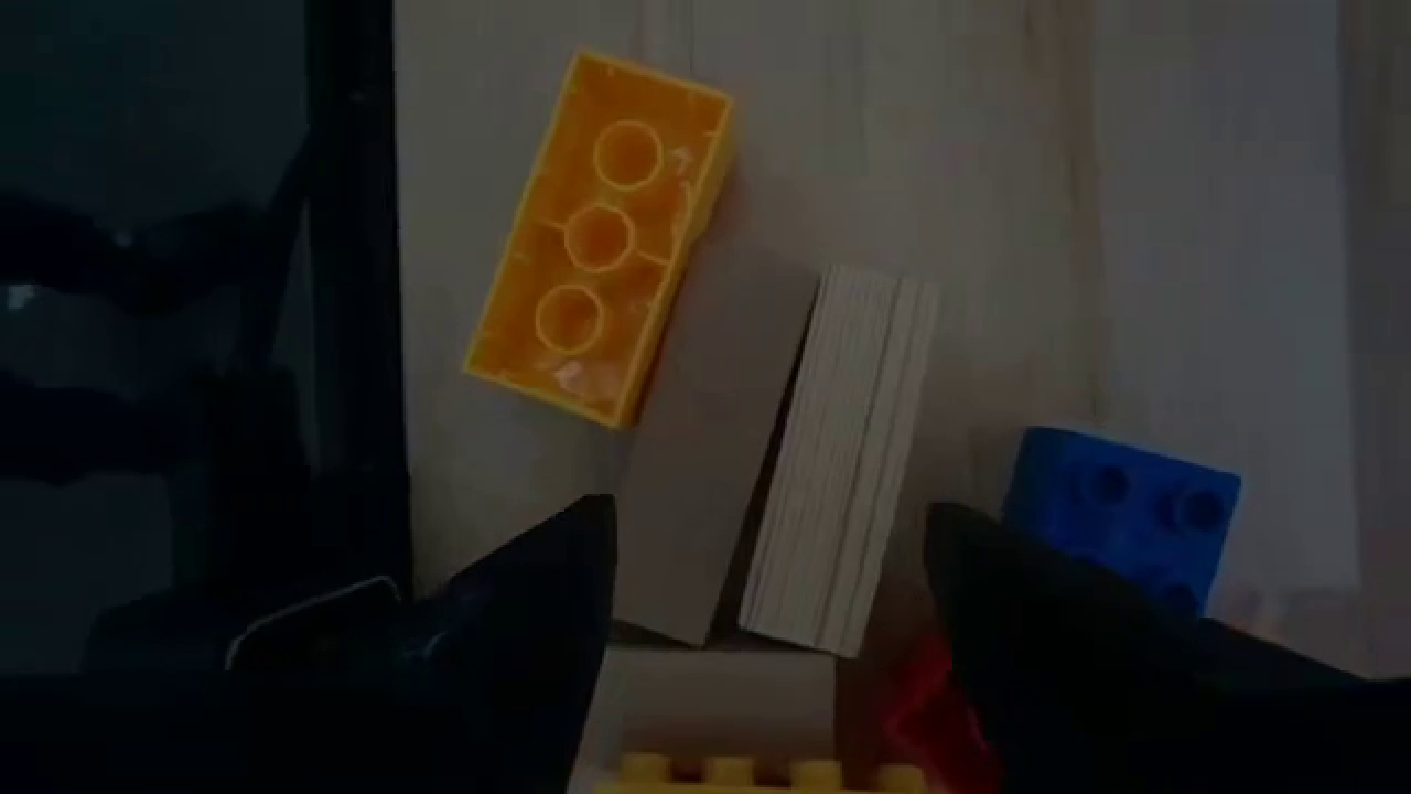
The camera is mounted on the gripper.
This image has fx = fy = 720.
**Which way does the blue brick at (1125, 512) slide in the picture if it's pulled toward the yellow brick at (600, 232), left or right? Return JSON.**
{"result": "left"}

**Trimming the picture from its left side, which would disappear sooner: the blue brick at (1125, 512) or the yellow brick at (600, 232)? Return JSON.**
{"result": "the yellow brick"}

